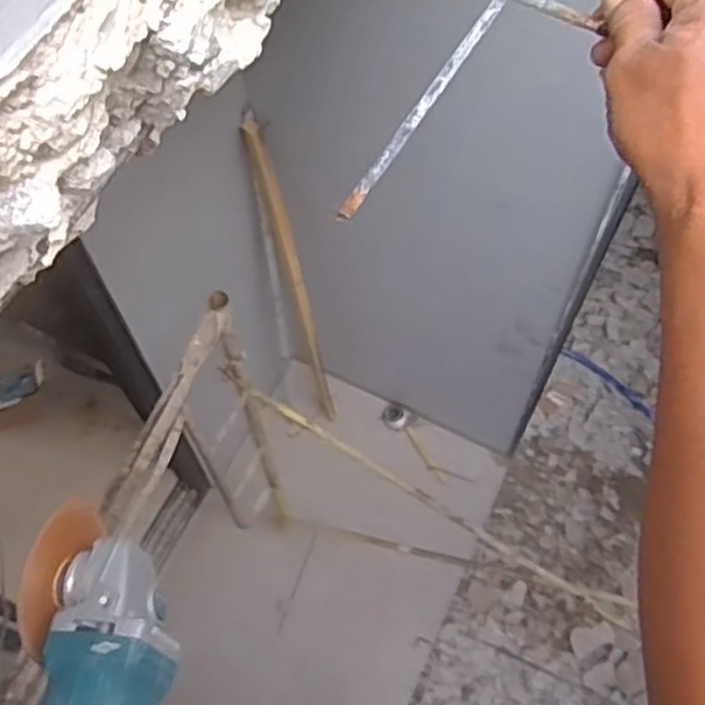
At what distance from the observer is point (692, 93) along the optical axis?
362mm

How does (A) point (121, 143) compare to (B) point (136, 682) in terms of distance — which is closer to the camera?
(A) point (121, 143)

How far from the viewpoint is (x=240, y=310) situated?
273.5cm

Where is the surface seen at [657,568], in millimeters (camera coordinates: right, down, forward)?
(115, 81, 320)

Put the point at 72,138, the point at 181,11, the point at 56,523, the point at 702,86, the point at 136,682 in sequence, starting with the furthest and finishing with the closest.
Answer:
the point at 56,523
the point at 136,682
the point at 702,86
the point at 181,11
the point at 72,138

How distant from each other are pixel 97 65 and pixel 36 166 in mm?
43

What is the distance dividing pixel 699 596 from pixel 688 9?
26.2cm

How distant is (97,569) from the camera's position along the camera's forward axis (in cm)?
50.4

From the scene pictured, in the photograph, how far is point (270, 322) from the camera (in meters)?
2.715

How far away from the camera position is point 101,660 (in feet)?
1.533

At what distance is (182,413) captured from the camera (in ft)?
4.850

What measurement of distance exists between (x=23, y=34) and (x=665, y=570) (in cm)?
29.2

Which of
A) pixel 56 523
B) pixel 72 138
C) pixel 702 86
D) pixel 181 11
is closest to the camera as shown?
pixel 72 138

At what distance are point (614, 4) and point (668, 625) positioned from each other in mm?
302

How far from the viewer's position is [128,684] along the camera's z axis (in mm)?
463

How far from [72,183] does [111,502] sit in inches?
44.77

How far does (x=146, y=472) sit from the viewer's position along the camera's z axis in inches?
55.76

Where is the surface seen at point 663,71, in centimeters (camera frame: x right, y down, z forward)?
(14.3, -13.0, 36.9)

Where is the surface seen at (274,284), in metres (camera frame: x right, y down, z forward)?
(-0.252, -0.220, 2.563)

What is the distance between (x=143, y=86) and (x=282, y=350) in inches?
101.34

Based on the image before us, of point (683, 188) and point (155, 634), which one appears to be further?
point (155, 634)

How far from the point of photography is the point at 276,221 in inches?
92.61
